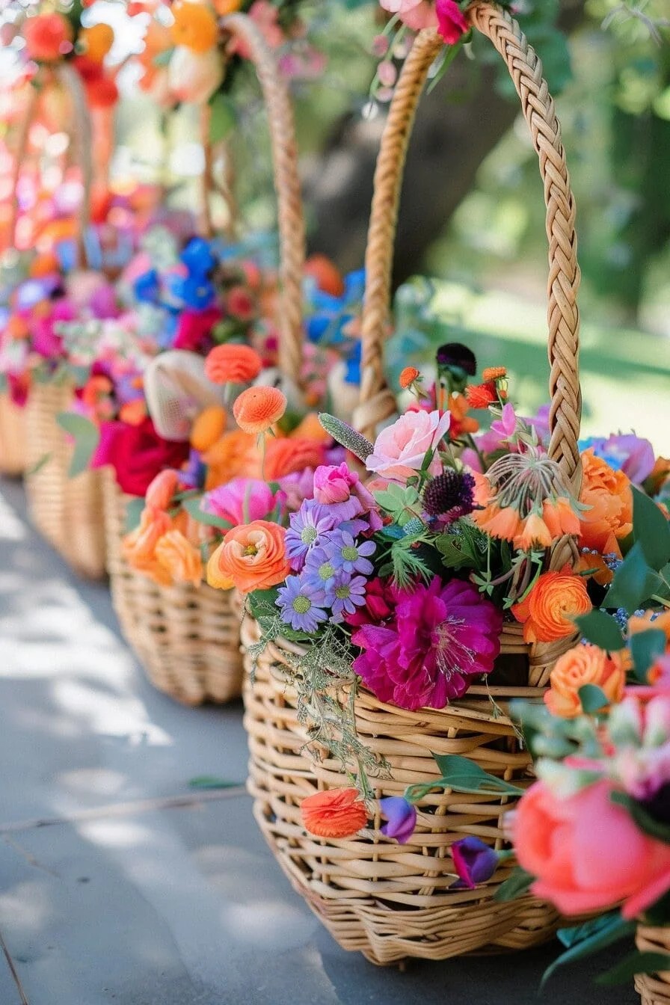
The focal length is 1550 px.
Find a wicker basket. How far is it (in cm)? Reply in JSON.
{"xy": [174, 623], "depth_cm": 112.0}
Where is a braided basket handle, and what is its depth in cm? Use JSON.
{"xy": [281, 189], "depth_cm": 102.7}
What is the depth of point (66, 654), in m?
1.261
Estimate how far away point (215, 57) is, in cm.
118.4
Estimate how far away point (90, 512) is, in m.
1.354
